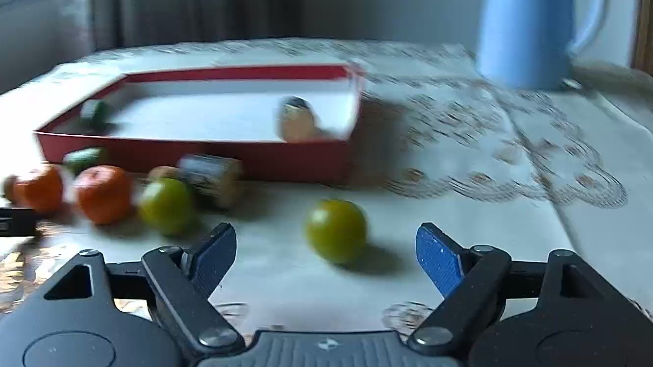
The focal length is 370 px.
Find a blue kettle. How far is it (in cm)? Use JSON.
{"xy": [530, 39], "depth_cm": 43.0}
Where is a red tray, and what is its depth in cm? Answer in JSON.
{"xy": [164, 117], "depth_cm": 37.5}
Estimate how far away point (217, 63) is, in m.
0.578
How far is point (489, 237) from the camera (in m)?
0.201
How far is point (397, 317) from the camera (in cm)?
15.2
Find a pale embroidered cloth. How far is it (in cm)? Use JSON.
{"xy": [609, 167], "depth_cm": 26.1}
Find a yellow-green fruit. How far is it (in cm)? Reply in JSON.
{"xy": [336, 227], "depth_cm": 18.0}
